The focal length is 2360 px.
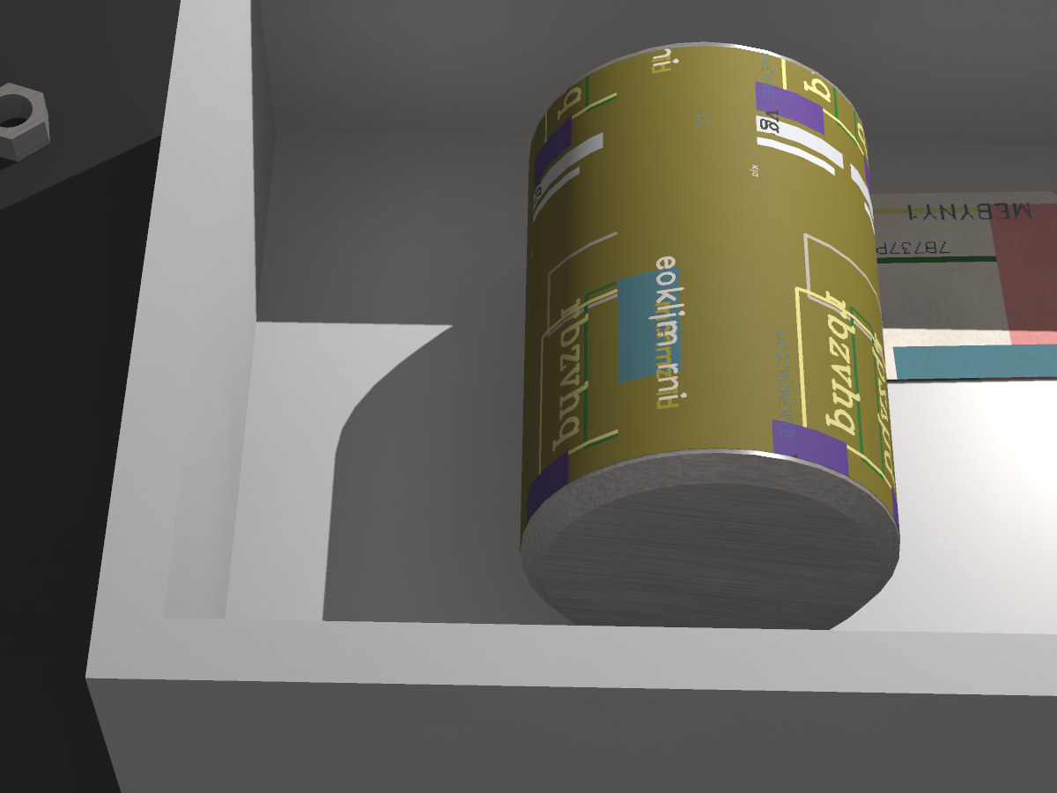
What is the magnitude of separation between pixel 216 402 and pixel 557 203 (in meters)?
0.081

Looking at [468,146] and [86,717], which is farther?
[468,146]

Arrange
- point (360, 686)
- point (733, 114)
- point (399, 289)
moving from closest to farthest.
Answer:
1. point (360, 686)
2. point (733, 114)
3. point (399, 289)

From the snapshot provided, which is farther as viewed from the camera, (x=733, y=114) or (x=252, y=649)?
(x=733, y=114)

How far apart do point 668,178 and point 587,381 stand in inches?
1.87

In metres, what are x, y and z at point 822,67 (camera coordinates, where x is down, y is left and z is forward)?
(-0.077, -0.069, 0.551)

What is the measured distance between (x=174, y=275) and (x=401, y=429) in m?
0.084

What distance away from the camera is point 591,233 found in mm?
472

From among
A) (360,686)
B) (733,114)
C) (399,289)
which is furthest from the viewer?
(399,289)

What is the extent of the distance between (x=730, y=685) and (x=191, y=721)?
0.314 ft

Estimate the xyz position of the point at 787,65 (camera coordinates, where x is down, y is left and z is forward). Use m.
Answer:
(-0.069, -0.054, 0.491)

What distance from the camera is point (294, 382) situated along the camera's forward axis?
1.740ft

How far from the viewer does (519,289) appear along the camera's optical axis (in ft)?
1.791

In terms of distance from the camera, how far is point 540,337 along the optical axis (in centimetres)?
47.3

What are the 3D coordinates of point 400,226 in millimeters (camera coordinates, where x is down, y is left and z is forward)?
(-40, 30, 556)

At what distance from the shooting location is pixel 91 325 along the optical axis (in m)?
0.543

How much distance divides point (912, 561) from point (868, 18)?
12.6 cm

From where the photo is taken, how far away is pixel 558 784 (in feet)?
1.436

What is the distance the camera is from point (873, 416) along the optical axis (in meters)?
0.456

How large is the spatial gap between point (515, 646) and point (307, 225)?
175 millimetres

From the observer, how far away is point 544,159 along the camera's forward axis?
49.9 cm

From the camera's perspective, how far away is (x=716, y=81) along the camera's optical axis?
48.4 cm

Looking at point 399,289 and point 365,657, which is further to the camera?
point 399,289
